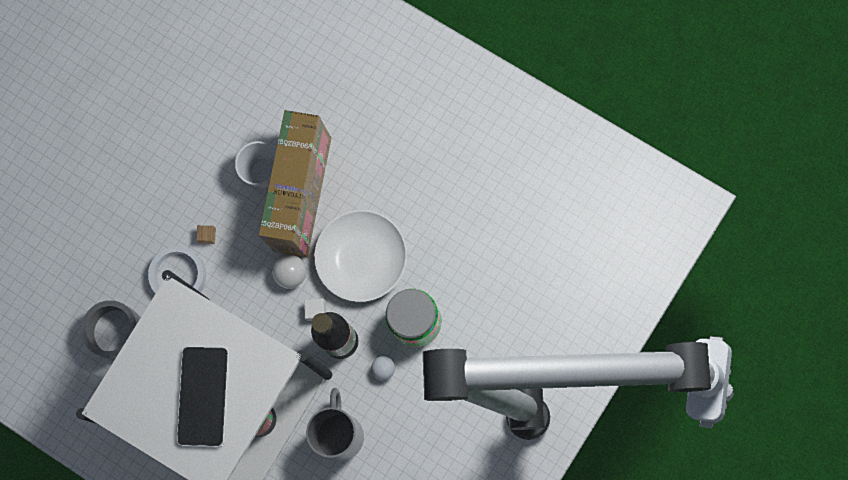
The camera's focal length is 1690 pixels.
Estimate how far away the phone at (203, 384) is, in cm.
255.2
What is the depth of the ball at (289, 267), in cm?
281.7
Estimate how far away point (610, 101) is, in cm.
373.2
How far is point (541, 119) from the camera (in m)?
2.875
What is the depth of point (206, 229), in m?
2.861
